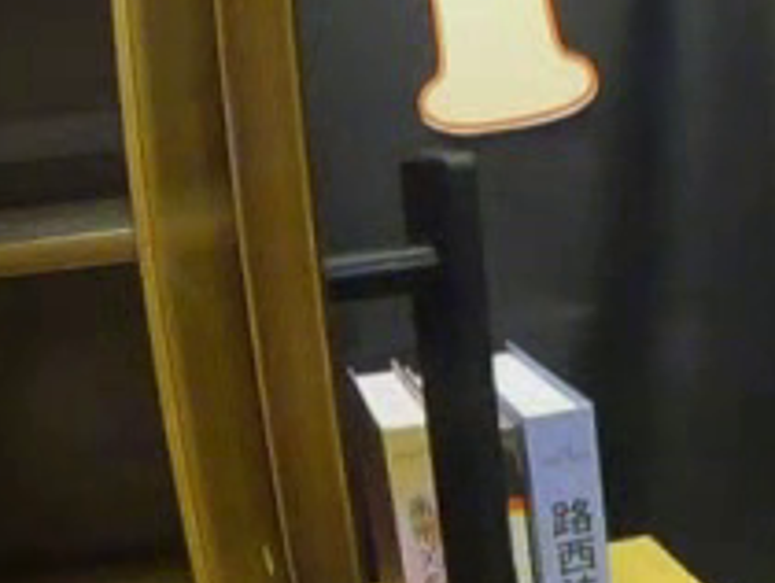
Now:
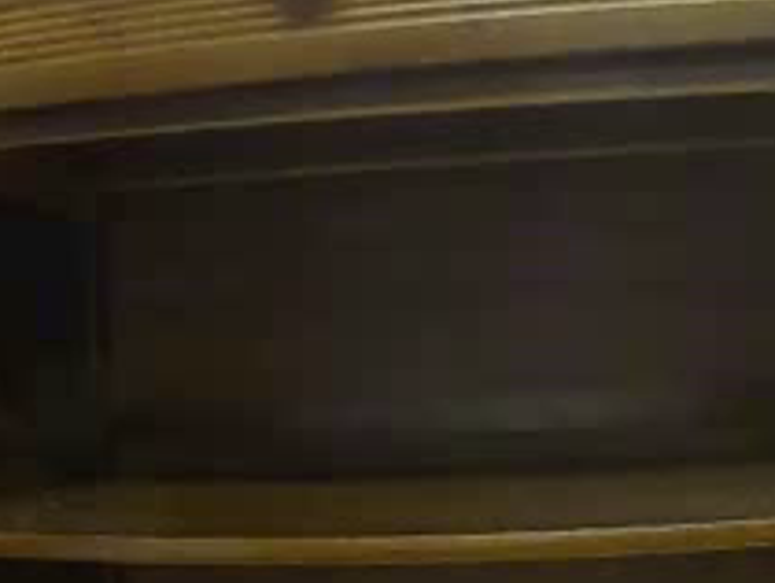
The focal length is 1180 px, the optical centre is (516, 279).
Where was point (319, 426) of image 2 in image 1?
out of view
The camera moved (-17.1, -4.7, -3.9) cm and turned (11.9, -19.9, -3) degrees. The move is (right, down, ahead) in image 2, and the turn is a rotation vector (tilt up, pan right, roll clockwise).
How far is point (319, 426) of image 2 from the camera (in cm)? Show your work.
Match in image 1: out of view, so can't triangulate
Depth ≈ 79.9 cm
